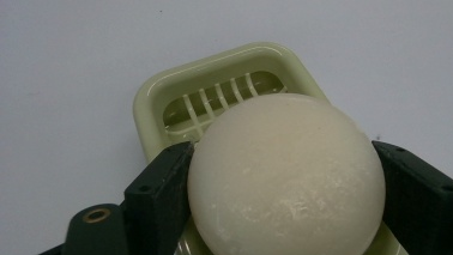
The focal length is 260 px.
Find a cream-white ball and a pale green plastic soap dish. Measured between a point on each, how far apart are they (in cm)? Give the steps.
Cream-white ball: at (287, 178), depth ~ 7.2 cm
Pale green plastic soap dish: at (183, 97), depth ~ 13.3 cm
Difference in the image plane ~ 5.6 cm
Depth difference = 13.3 - 7.2 = 6.1 cm
Distance = sqrt(difference in the image plane**2 + depth difference**2) = sqrt(5.6**2 + 6.1**2) = 8.3 cm
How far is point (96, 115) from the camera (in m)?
0.149
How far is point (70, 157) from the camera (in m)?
0.138
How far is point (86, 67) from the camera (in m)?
0.164
